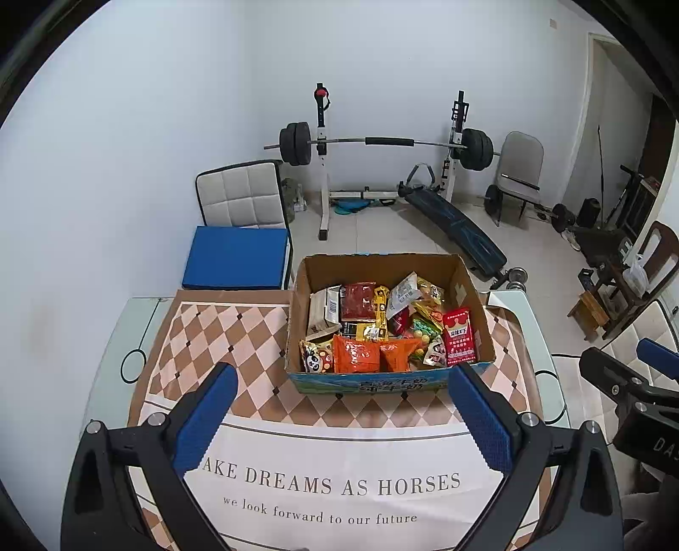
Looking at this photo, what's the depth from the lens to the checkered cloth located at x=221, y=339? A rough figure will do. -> 531 millimeters.
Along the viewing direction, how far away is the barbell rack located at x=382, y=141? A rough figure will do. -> 1556 millimeters.
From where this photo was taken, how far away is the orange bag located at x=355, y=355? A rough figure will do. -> 435 millimeters.
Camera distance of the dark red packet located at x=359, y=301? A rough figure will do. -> 514 millimeters.
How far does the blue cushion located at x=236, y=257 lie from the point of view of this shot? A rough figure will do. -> 1009 millimeters.
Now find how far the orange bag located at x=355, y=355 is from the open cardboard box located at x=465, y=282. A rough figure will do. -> 264 millimeters.
